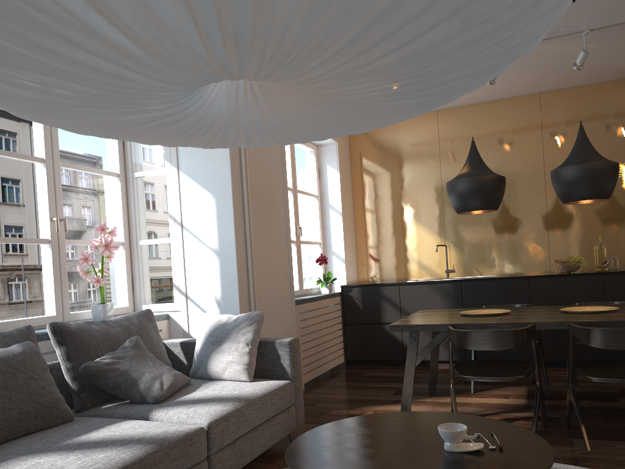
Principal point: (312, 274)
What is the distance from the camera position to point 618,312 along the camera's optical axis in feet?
11.2

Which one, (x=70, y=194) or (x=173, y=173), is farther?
(x=70, y=194)

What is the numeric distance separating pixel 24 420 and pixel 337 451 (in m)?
1.41

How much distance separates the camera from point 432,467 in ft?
5.18

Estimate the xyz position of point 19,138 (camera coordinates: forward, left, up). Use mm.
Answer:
(46684, 25313, 11826)

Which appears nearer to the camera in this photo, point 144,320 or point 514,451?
point 514,451

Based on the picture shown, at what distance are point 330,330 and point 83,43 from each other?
4.80 meters

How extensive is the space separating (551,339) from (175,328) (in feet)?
11.3

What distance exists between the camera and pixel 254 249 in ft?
13.3

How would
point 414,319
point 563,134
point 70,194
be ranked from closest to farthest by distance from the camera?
point 414,319, point 563,134, point 70,194

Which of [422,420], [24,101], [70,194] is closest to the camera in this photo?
[24,101]

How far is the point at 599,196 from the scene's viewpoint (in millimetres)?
3467

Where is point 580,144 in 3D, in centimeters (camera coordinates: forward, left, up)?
(357, -177, 86)

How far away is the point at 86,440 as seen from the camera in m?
2.18

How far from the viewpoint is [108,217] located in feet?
76.2

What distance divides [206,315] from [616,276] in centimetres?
370

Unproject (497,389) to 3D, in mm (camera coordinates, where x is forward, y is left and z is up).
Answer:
(4408, -1513, -937)

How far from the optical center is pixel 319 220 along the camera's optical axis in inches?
240

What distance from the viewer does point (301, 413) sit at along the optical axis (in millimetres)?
3396

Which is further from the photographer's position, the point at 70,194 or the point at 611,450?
the point at 70,194

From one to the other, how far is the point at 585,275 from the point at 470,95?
217 cm

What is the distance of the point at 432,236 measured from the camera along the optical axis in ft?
20.2

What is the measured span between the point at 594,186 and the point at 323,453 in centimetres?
268
